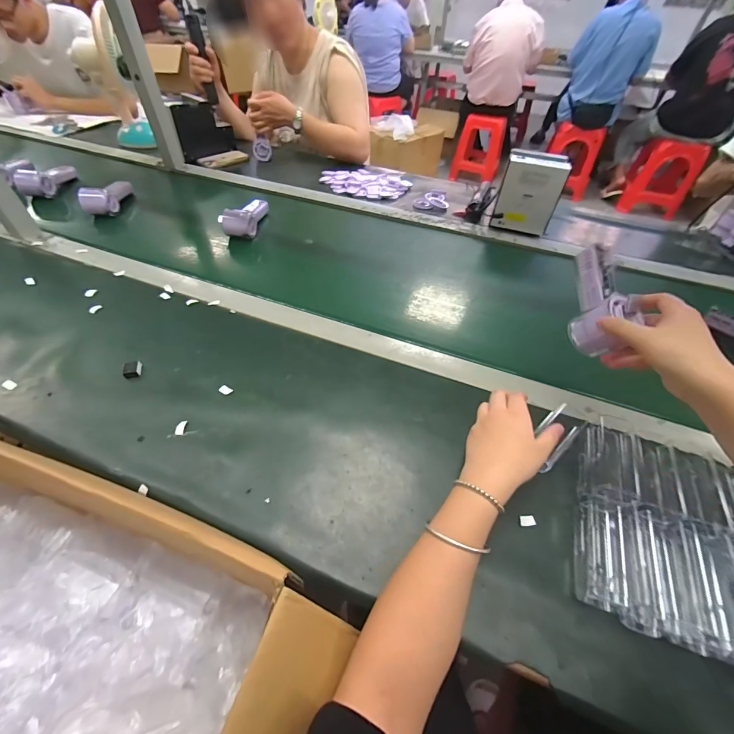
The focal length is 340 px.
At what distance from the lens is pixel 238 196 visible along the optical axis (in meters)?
0.977

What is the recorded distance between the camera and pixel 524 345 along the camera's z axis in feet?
2.191

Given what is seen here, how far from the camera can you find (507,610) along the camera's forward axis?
13.38 inches

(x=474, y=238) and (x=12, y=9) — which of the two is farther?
(x=12, y=9)

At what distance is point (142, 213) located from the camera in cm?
87.8

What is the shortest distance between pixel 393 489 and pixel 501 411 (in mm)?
158

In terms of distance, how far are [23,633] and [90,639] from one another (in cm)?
7.3

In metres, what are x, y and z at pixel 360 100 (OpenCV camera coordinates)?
(-0.020, -0.854, 1.086)

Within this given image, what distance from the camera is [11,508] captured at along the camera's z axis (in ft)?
1.417

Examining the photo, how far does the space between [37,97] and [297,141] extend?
3.243 ft

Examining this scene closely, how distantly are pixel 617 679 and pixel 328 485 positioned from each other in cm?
32.8

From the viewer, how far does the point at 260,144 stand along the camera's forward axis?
1.060m

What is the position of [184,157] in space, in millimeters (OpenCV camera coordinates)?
(-544, -624, 1012)

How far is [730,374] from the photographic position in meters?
0.300

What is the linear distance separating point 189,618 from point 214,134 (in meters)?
1.233

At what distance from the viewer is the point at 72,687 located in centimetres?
33.6

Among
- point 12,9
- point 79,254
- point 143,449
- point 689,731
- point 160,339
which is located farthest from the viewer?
point 12,9

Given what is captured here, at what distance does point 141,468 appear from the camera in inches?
16.51

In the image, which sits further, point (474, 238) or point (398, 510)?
point (474, 238)

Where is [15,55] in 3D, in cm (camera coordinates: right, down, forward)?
(-133.9, -118.8, 129.2)

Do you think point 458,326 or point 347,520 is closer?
point 347,520

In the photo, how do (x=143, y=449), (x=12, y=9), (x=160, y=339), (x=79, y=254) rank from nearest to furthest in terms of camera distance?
(x=143, y=449) < (x=160, y=339) < (x=79, y=254) < (x=12, y=9)

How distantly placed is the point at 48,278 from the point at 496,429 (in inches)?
32.43
